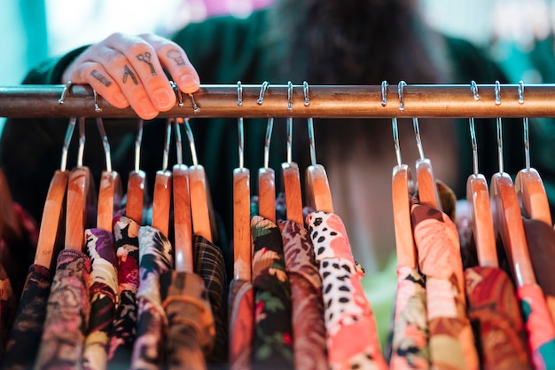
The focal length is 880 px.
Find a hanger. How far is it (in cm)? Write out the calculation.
Pixel: (510, 217)
Edges: (496, 81), (522, 285)
Size in the image = √((522 − 496)² + (285 − 81)²) = 206 px
Real size ≈ 16.9 cm
Distance = focal length × real size / size in the image = 880 × 16.9 / 206 = 72.2 cm
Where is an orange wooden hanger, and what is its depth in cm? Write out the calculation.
Pixel: (242, 211)
Edges: (238, 83), (242, 279)
Size in the image = √((242 − 238)² + (279 − 83)²) = 196 px
Real size ≈ 16.6 cm
Distance = focal length × real size / size in the image = 880 × 16.6 / 196 = 74.5 cm
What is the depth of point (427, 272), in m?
0.698
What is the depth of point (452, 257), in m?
0.704
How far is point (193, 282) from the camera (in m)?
0.675
